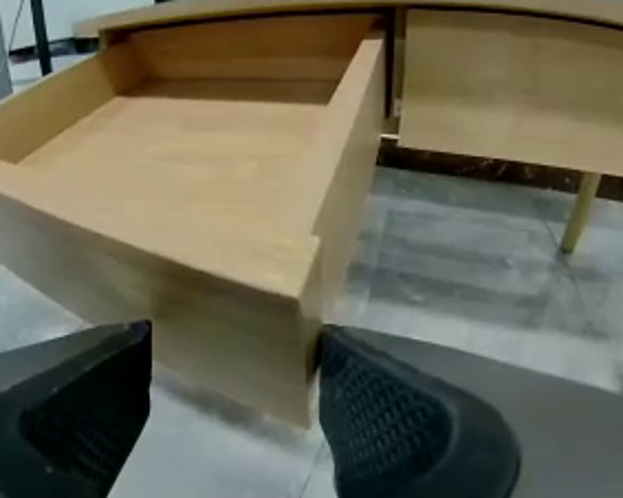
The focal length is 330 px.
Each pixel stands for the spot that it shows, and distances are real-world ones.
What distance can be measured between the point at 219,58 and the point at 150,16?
0.104 m

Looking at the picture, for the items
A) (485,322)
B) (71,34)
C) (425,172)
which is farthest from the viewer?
(71,34)

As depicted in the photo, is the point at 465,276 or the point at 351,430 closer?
the point at 351,430

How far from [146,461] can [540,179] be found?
3.662 feet

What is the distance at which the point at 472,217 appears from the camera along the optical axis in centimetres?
78.7

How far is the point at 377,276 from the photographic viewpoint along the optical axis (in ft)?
2.081

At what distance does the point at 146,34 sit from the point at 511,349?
682 mm

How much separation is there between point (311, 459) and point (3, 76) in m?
1.810

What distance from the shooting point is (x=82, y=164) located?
0.185 meters

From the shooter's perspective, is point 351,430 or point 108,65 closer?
point 351,430

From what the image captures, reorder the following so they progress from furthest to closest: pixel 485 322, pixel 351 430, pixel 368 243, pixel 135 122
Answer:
pixel 368 243
pixel 485 322
pixel 135 122
pixel 351 430

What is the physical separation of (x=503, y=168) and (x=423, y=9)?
2.859 feet

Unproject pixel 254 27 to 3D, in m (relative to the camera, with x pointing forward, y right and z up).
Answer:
(0.289, -0.052, 0.226)

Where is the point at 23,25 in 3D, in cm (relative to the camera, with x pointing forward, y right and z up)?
(130.5, -184.3, 138.2)

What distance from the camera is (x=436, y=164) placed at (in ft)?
3.182

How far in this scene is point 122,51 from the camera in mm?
323

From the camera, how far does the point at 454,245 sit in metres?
0.703

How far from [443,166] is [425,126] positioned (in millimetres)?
778

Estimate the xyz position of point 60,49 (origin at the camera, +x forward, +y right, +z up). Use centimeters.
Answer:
(140.8, -151.7, 117.4)

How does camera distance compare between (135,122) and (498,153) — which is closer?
(135,122)

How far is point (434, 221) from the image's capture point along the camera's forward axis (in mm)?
774

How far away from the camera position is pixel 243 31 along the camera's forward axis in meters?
0.296

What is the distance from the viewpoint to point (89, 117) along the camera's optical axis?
304 millimetres
